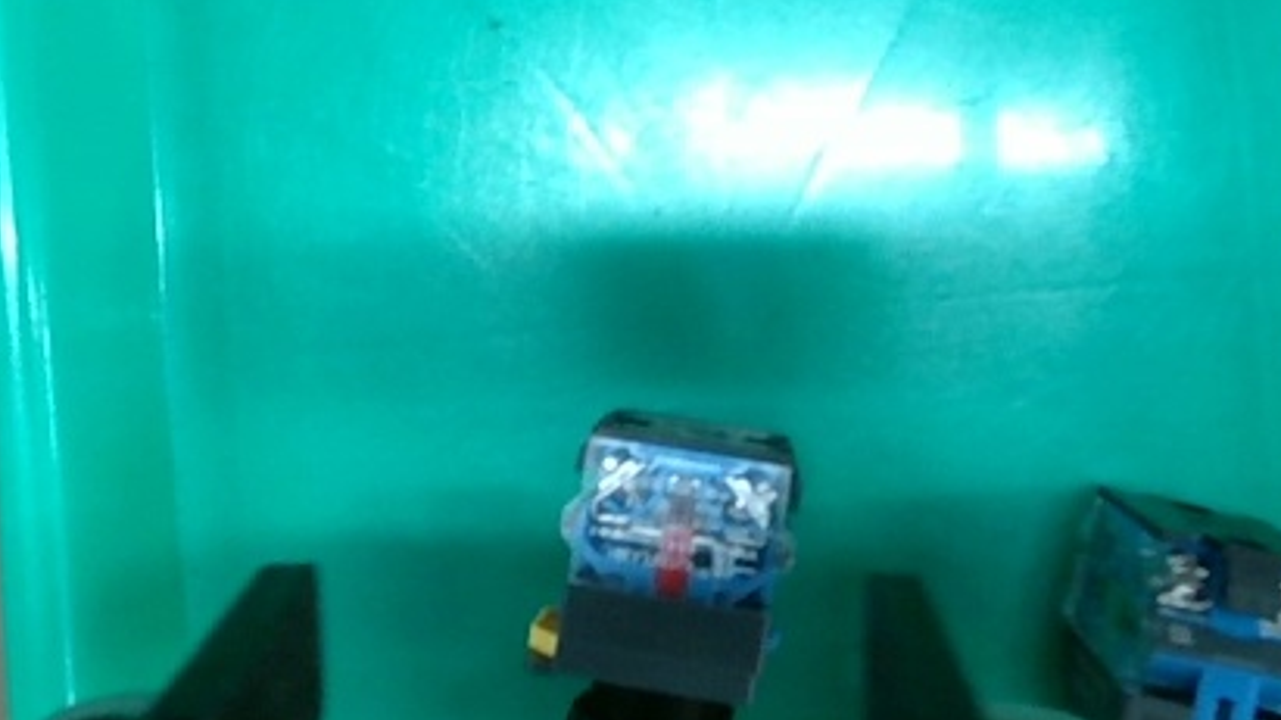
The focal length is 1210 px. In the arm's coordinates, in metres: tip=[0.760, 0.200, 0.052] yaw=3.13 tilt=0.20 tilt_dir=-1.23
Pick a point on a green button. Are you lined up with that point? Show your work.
Green button: pixel (668, 684)
Where the gripper would land: (623, 577)
Offset right in the image ≈ 0.007 m
Offset up in the image ≈ -0.017 m
Image right, in the arm's axes = (cos(yaw), sin(yaw)) = (cos(3.13), sin(3.13)) = (-1.000, 0.012)
Image up, in the arm's axes = (-sin(yaw), cos(yaw)) = (-0.012, -1.000)
Move = offset right · image right + offset up · image up = 0.007 · (-1.000, 0.012) + (-0.017) · (-0.012, -1.000) = (-0.007, 0.017) m
New position = tip + move = (0.760, 0.200) + (-0.007, 0.017) = (0.753, 0.217) m
Distance to move = √((-0.007)² + 0.017²) = 0.018 m
Lined up (within 0.02 m)? 0.018 < 0.02, so yes
